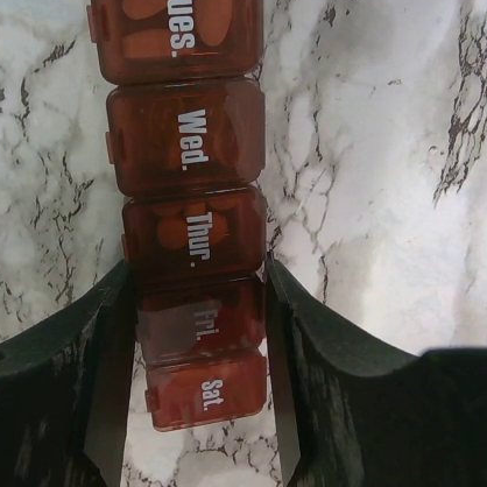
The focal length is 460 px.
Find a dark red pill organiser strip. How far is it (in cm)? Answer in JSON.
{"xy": [175, 9], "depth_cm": 10.4}
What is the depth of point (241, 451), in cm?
19.9
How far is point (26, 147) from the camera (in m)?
0.13
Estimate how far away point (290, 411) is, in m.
0.10
